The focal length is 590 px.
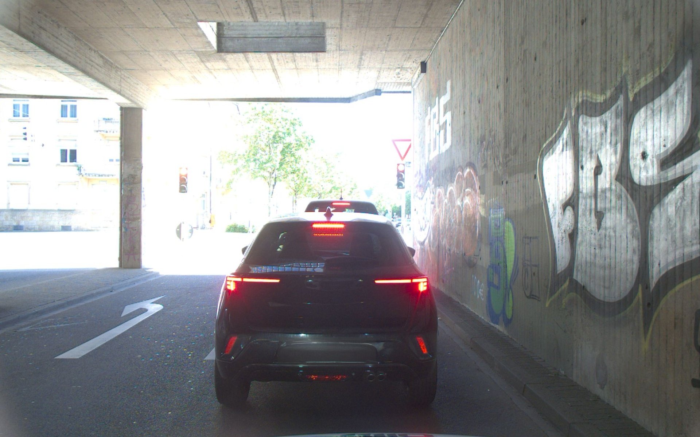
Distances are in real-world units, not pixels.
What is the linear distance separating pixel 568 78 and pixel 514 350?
110 inches

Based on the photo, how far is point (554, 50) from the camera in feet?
19.5

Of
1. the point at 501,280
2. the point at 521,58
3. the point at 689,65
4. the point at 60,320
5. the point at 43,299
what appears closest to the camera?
the point at 689,65

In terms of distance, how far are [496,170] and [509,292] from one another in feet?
5.32

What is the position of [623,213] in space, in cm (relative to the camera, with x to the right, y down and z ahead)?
(204, -1, 449)

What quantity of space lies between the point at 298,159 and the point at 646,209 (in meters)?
52.8

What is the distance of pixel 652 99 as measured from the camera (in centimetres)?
413

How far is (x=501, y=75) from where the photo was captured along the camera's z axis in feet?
25.3

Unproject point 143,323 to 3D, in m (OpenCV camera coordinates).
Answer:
(-2.94, 1.44, 8.18)

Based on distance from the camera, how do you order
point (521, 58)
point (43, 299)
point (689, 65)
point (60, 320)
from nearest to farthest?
point (689, 65) < point (521, 58) < point (60, 320) < point (43, 299)

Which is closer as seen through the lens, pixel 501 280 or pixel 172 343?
pixel 172 343

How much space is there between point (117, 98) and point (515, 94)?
10.3 m

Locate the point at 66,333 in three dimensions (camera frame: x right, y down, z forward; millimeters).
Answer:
(-3723, 1452, 7563)

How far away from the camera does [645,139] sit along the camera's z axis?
13.8 feet

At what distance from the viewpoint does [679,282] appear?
379 cm

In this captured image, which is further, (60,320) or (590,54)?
(60,320)

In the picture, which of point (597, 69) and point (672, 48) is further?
point (597, 69)

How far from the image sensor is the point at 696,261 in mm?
3620

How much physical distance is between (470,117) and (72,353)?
21.3ft

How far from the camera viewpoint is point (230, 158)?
209 ft

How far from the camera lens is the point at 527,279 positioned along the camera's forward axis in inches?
263

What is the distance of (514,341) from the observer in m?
6.85

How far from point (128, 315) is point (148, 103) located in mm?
8422
